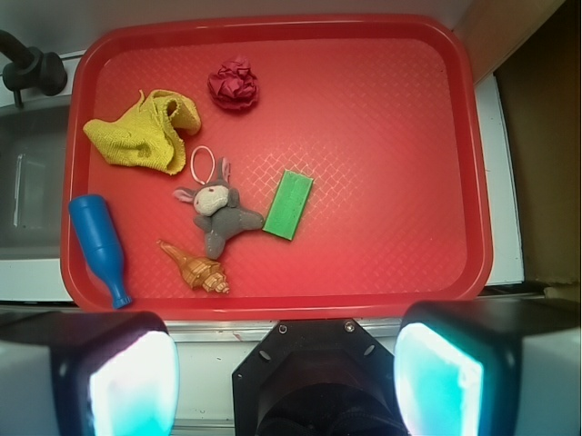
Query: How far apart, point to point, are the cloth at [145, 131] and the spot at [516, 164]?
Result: ~370 mm
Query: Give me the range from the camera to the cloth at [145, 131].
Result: ~284 mm
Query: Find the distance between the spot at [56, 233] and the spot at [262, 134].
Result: ~242 mm
